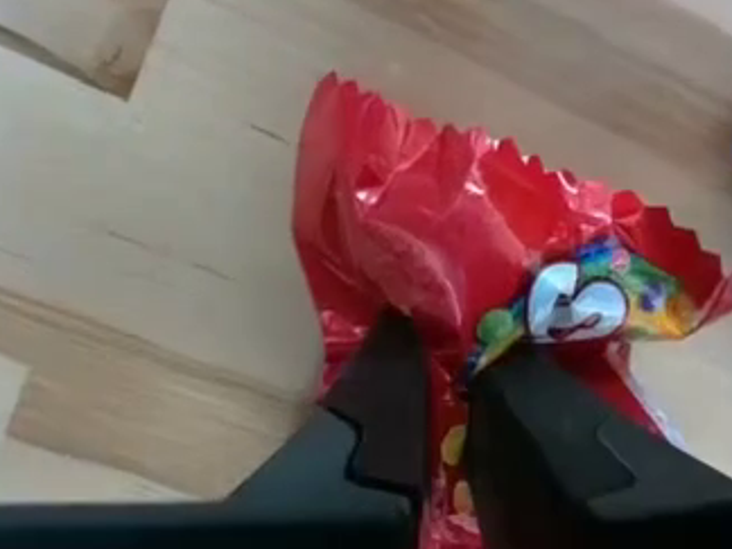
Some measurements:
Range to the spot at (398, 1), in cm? 9.1 centimeters.
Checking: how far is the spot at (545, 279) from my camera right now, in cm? That's 9.1 centimeters.
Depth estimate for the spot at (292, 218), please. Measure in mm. It's roughly 100 millimeters from the lens.
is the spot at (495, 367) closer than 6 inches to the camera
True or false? True.
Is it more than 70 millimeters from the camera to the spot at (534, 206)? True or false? True.
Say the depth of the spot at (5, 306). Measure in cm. That's 10.4 centimeters.
